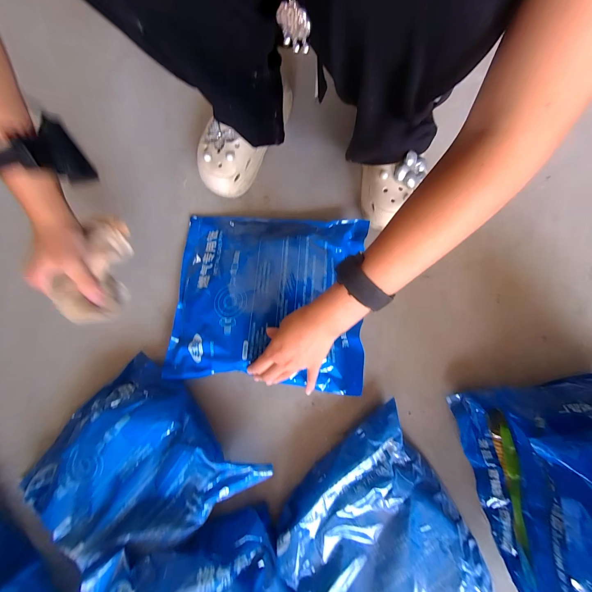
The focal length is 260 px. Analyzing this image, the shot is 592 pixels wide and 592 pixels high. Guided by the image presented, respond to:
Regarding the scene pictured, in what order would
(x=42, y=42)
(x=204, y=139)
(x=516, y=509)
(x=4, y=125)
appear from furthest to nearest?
(x=42, y=42)
(x=204, y=139)
(x=516, y=509)
(x=4, y=125)

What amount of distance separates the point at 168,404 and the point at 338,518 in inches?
10.76

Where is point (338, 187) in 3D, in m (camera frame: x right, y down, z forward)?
(0.078, -0.200, 0.472)

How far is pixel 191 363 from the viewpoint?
15.26 inches

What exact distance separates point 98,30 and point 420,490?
1.02 meters

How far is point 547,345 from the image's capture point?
0.42m

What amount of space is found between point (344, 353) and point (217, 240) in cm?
28.0

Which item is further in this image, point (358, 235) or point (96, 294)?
point (358, 235)

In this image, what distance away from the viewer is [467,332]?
1.399 ft

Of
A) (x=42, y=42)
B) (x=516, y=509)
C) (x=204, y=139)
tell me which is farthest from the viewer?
(x=42, y=42)

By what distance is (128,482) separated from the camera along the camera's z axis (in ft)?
1.12

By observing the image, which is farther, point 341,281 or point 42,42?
point 42,42

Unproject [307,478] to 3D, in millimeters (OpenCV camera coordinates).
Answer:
(16, 265, 371)

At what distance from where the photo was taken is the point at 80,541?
32.2 centimetres

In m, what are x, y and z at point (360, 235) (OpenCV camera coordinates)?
(0.107, -0.100, 0.425)

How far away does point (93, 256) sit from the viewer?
0.31 meters

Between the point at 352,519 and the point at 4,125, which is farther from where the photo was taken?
the point at 352,519

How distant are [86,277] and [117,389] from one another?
181mm

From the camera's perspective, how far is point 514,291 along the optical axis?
0.44 meters

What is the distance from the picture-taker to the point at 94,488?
0.34 m

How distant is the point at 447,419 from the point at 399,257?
32.1 centimetres

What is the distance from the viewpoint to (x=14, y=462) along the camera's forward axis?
0.38 metres

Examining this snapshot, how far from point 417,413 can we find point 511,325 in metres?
0.23
